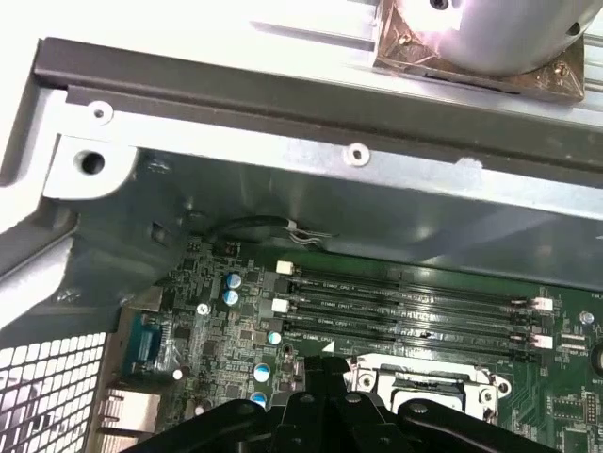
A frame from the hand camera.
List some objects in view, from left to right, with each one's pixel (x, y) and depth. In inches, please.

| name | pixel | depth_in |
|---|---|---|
| green motherboard | [234, 320] | 8.2 |
| black cable | [263, 220] | 6.4 |

